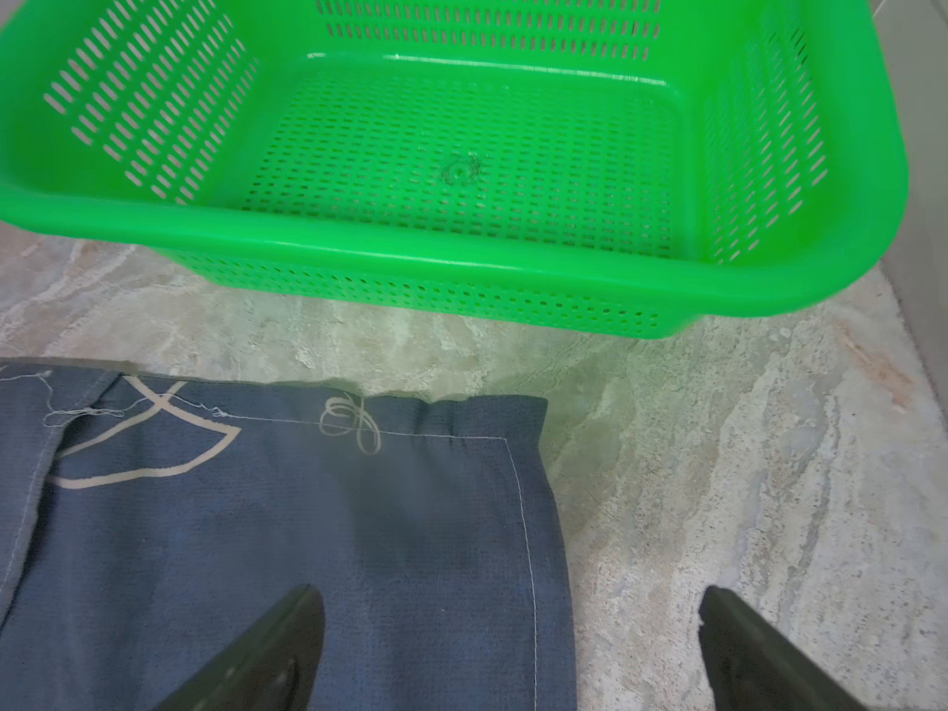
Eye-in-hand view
- the empty green basket seen at column 451, row 253 relative to the jaws, all three axes please
No need to be exact.
- Left: 1 inch, up: 2 inches and forward: 3 inches
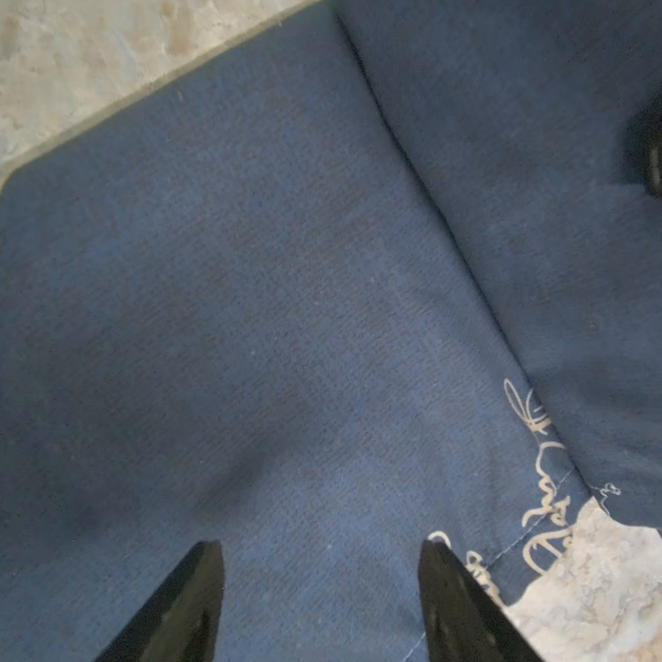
- the pillowcase seen at column 265, row 338 relative to the jaws, all three axes please
No need to be exact.
- Left: 1 inch, up: 1 inch and forward: 2 inches
